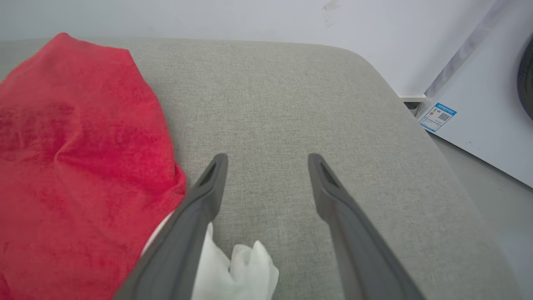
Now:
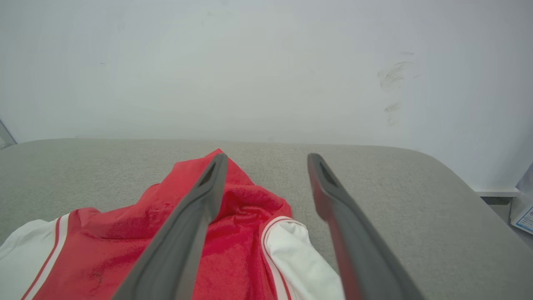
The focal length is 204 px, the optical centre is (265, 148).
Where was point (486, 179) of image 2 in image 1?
[402, 86]
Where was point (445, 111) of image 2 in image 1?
[378, 12]
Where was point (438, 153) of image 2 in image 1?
[366, 59]
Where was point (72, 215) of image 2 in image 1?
out of view
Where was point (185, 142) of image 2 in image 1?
[83, 38]
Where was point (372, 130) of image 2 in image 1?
[309, 33]
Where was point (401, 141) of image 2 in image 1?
[335, 46]
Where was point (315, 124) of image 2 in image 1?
[249, 23]
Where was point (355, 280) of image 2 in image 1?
on the gripper
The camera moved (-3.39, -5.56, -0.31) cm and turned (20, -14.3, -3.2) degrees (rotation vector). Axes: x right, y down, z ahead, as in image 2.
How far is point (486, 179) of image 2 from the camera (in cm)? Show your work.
Same point in image 1: (402, 86)
Lens distortion: too large to triangulate
Estimated depth ≈ 65.1 cm
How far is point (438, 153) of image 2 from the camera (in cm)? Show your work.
Same point in image 1: (366, 59)
Lens distortion: small
Corrected for the turn = (366, 59) rotated by (-20, 14.3, 3.2) degrees = (430, 135)
Parallax in y = 135 − 153 = -18 px
Pixels from centre = 135 − 148 = -13 px
Depth = (focal length × move down − pixels from centre × move ahead) / parallax = (204 × (-5.56) − (-13) × (-0.31)) / (-18) = (-1134.24 − 4.03) / (-18) = -1138.27 / (-18) = 63.2 cm
